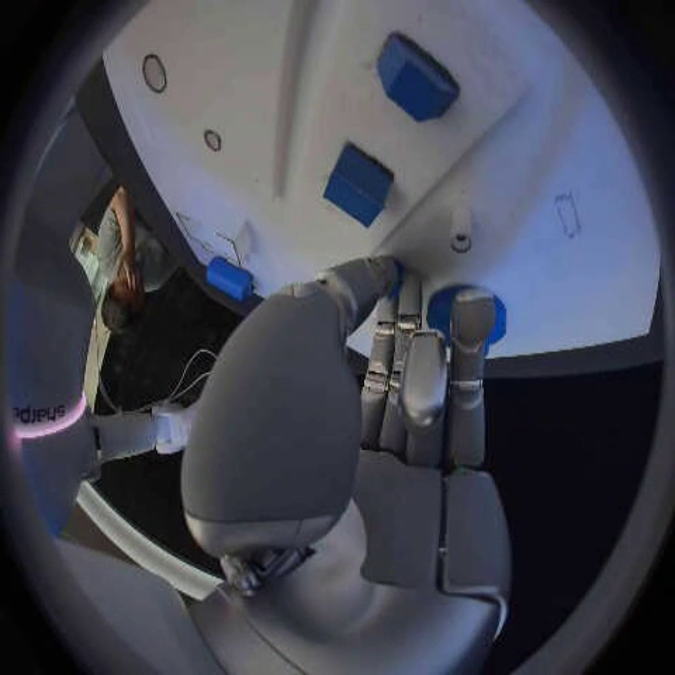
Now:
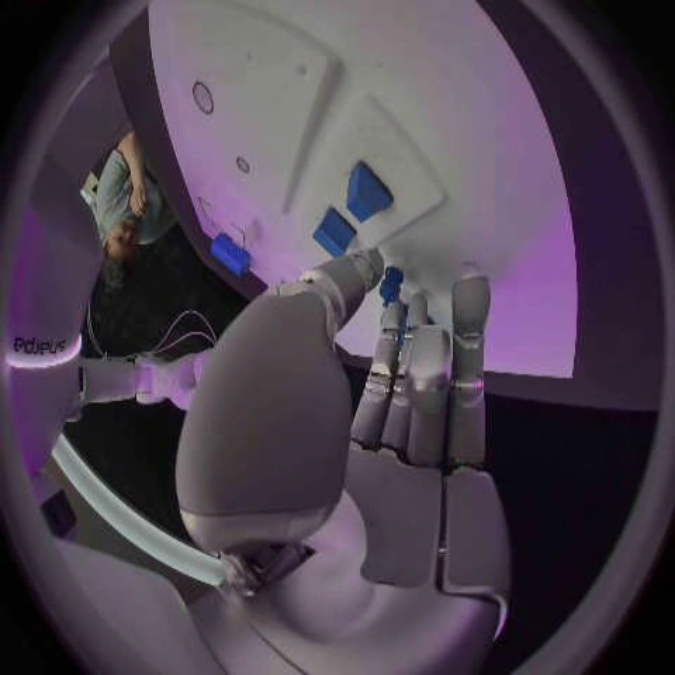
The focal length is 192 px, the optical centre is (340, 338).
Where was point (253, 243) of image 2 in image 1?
[250, 256]
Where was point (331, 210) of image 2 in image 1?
[347, 148]
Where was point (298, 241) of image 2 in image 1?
[303, 229]
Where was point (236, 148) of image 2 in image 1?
[202, 120]
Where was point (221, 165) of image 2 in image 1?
[191, 157]
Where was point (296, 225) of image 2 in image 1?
[296, 206]
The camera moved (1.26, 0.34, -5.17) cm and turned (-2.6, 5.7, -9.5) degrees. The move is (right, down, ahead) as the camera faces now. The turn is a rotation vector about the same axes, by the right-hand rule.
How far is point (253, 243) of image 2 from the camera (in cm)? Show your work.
Same point in image 1: (250, 256)
Lens distortion: too large to triangulate
Depth ≈ 22.6 cm
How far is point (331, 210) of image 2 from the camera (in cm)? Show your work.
Same point in image 1: (347, 148)
Lens distortion: too large to triangulate
Depth ≈ 10.9 cm
